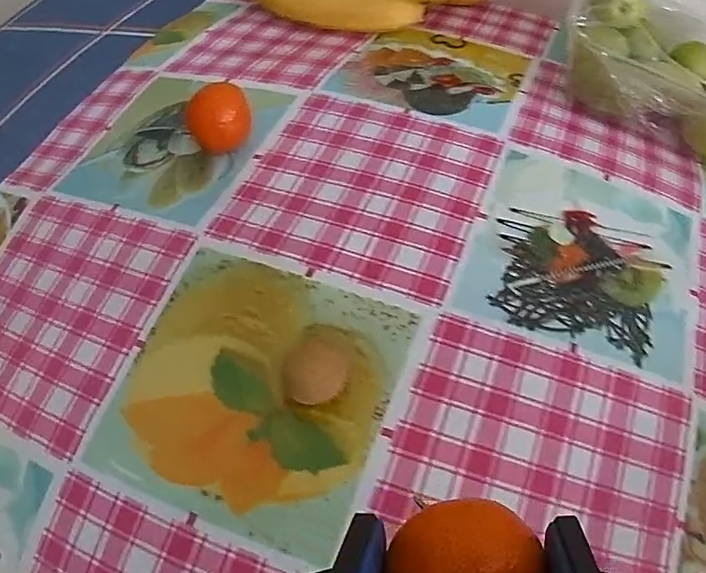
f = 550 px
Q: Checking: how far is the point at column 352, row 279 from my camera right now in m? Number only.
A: 0.248
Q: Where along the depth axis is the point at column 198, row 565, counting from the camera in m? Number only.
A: 0.176
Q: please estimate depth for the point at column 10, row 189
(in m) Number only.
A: 0.299
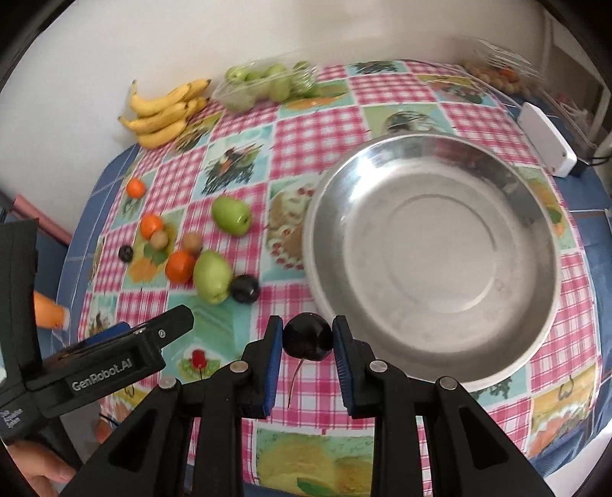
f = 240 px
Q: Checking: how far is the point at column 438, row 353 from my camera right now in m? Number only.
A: 0.148
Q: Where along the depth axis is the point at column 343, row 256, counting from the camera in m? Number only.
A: 0.198
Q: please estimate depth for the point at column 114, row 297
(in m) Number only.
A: 0.275
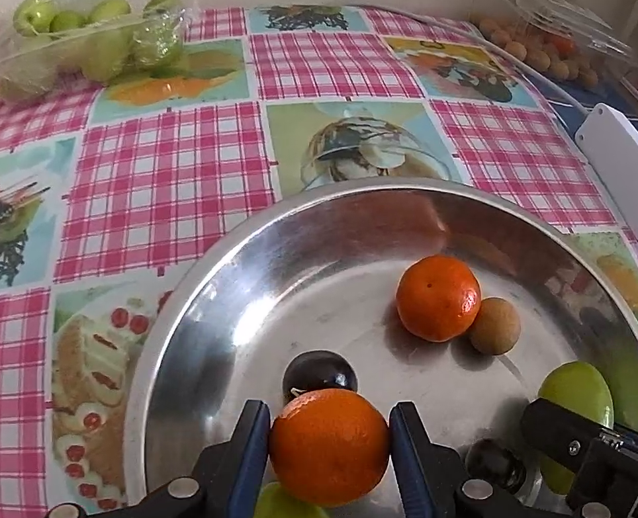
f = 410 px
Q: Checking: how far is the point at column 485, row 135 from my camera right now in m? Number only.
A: 0.273
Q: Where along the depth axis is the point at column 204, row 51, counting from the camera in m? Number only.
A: 0.312
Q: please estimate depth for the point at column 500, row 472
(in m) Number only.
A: 0.127
